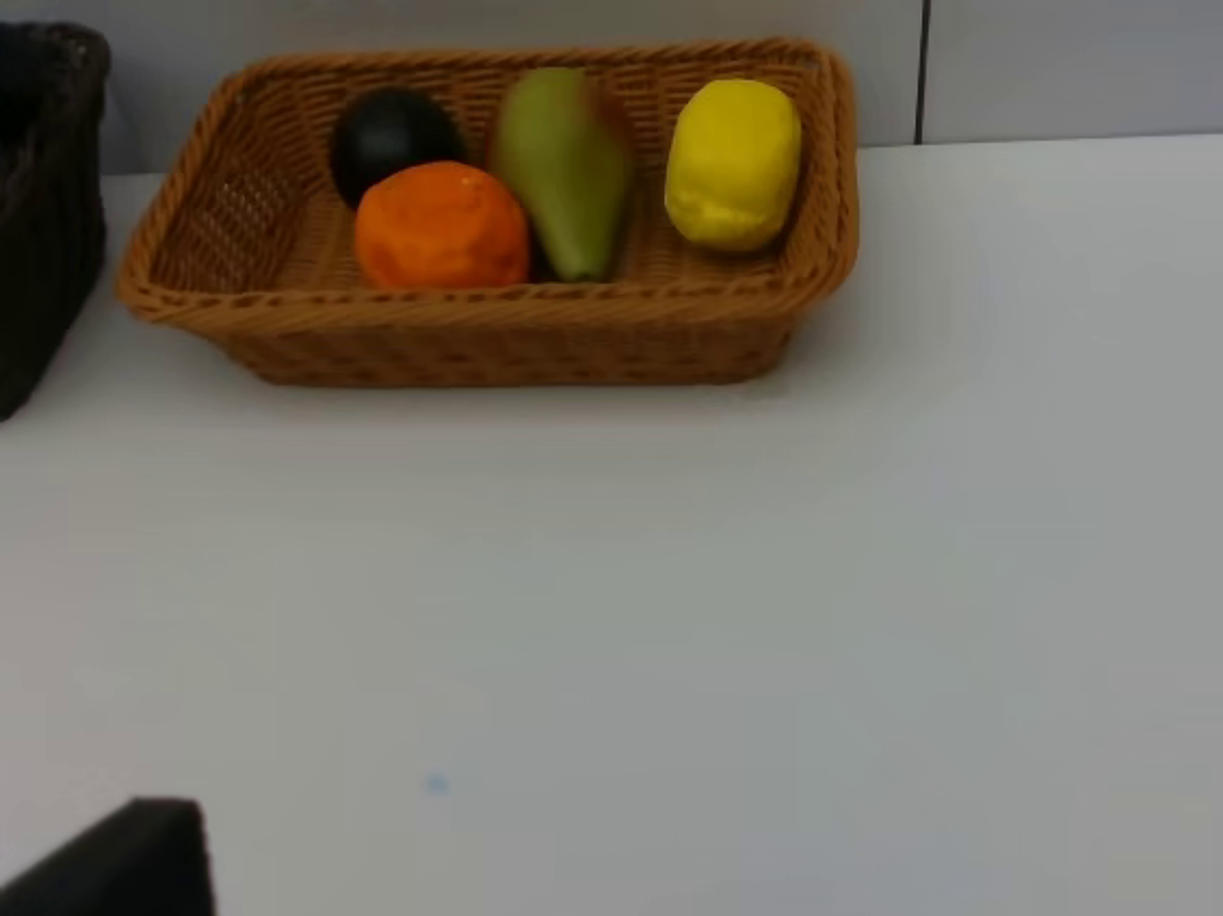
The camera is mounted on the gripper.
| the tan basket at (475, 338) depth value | 20.4 inches. |
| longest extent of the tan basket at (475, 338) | 11.5 inches. |
